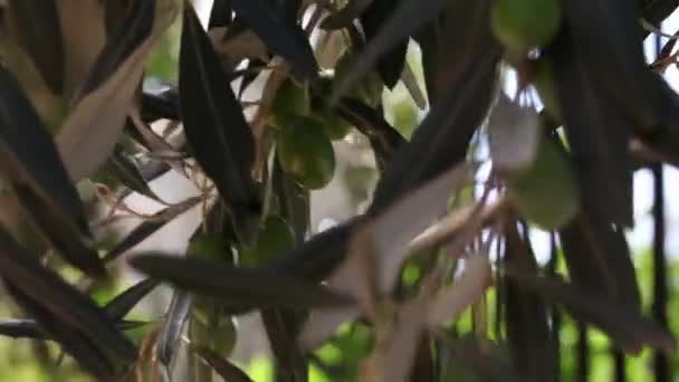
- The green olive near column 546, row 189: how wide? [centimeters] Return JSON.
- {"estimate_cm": 1.6}
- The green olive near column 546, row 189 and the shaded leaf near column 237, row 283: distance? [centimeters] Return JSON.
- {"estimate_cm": 7.8}
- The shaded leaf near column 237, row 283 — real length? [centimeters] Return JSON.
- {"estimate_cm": 5.3}
